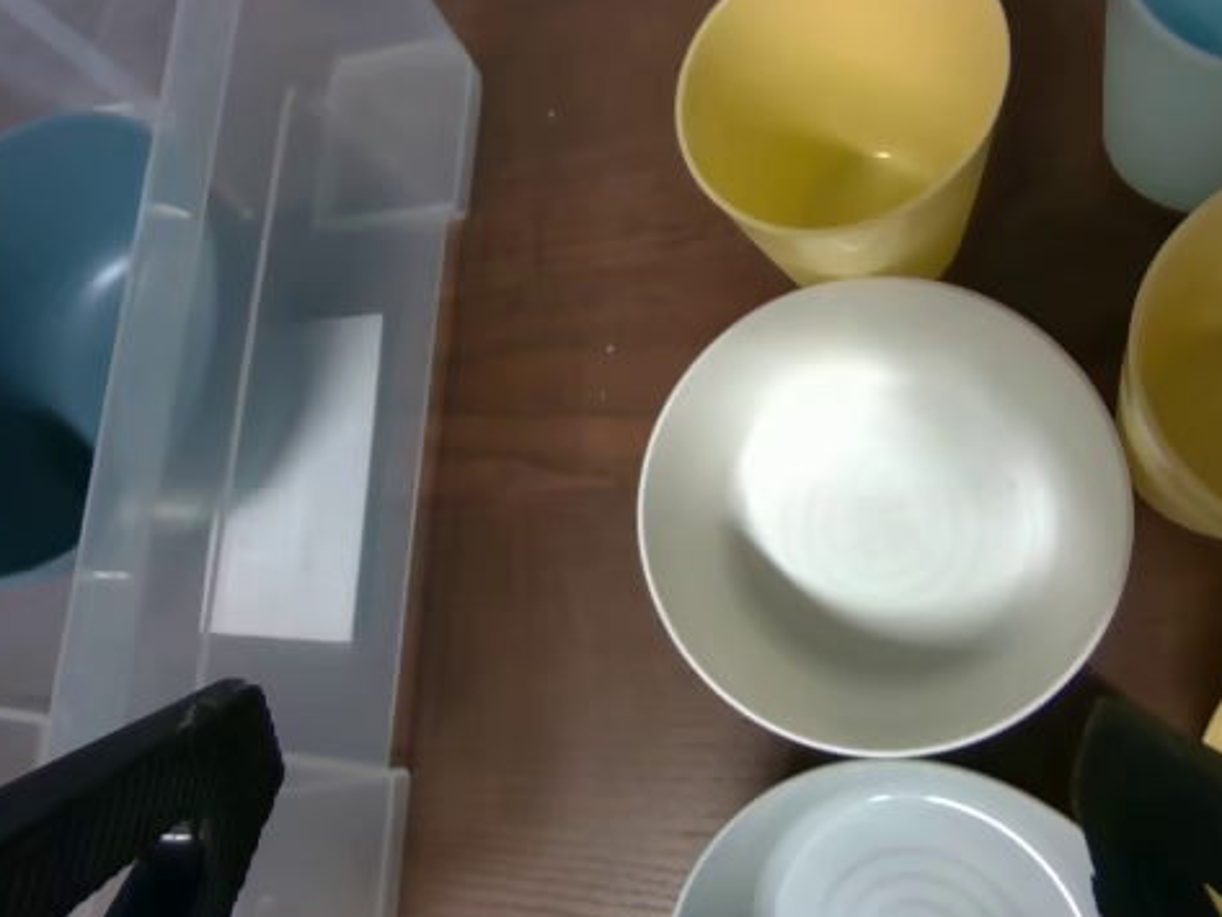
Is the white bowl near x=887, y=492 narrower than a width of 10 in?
Yes
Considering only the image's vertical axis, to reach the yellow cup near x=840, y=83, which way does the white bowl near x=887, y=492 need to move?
up
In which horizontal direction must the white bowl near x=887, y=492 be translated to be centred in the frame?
left
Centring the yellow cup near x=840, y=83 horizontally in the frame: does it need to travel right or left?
left
